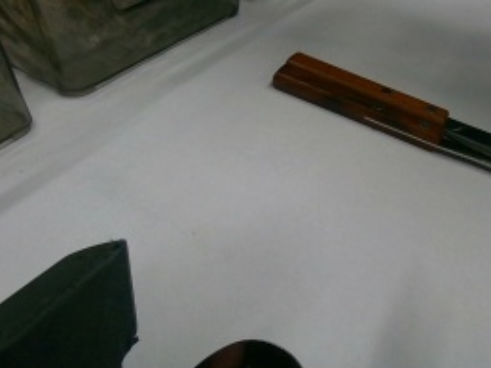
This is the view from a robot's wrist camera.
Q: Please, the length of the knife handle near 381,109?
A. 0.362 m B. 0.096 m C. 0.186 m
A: B
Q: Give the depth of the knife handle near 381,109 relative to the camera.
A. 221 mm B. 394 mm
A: A
